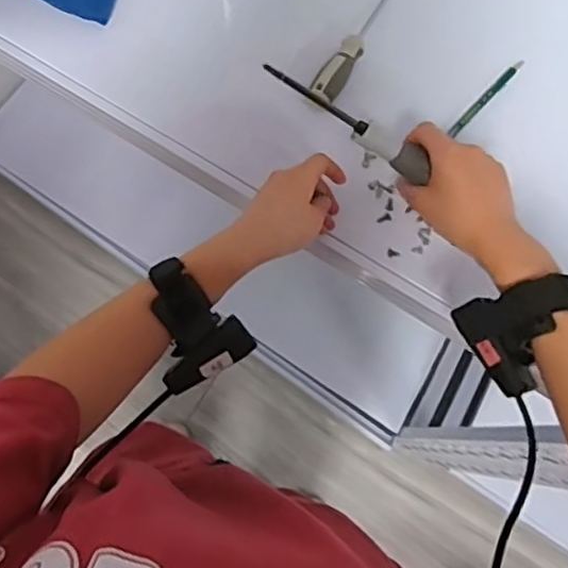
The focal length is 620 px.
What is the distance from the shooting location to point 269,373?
147.4 centimetres

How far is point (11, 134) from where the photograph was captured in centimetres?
137.6

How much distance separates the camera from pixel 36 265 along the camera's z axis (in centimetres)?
148.4

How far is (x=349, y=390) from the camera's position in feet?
4.434

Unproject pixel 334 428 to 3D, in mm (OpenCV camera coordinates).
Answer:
(96, 288, 1471)

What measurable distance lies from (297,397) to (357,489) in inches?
8.43

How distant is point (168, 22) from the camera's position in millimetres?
646

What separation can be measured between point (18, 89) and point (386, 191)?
1137 millimetres

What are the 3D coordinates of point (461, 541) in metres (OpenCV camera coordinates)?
(0.321, 0.463, 1.373)

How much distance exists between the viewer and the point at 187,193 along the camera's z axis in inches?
59.58

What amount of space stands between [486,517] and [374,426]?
0.253m

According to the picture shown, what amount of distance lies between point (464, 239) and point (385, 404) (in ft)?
2.996

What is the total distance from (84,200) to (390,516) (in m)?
0.949

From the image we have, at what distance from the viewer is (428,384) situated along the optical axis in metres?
1.370

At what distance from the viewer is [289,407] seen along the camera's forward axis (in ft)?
4.853

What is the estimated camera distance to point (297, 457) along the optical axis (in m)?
1.478

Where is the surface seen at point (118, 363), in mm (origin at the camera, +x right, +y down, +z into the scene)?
(-112, 48, 419)

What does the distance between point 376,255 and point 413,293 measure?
42 millimetres
